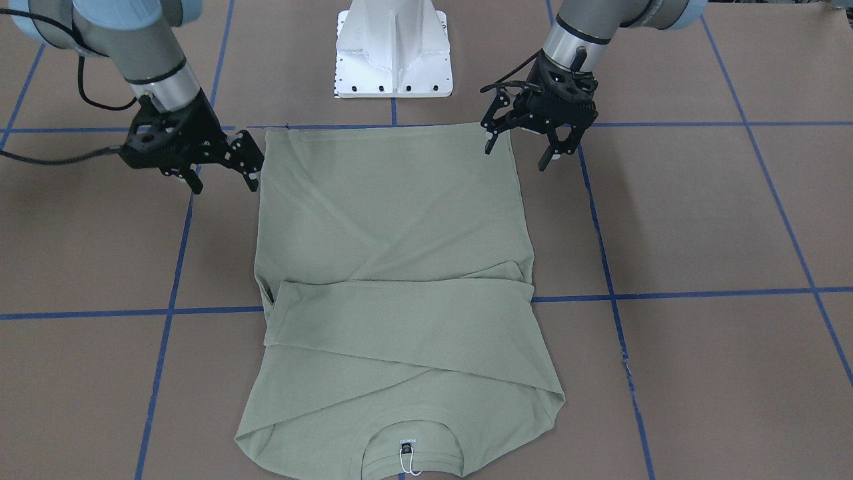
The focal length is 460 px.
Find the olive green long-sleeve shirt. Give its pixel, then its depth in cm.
(403, 337), 80.0 cm
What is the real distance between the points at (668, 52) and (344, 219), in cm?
89.7
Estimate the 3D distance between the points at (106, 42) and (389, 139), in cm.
54.4
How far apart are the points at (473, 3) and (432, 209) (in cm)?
60.5
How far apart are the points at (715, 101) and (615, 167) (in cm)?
33.1
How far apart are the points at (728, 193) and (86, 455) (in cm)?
126.2
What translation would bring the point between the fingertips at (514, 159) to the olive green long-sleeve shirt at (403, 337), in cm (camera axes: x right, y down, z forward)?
-18.0, 29.9, 6.6
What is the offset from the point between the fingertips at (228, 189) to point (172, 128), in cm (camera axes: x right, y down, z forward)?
0.0, -5.7, -15.9
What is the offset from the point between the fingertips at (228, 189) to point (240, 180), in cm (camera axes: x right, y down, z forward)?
-6.2, -4.2, 19.8
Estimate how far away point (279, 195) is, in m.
0.912
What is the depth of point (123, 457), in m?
0.711
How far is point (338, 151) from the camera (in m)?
0.960
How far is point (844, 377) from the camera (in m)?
0.812
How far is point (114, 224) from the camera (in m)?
0.876
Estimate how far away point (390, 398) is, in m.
0.760
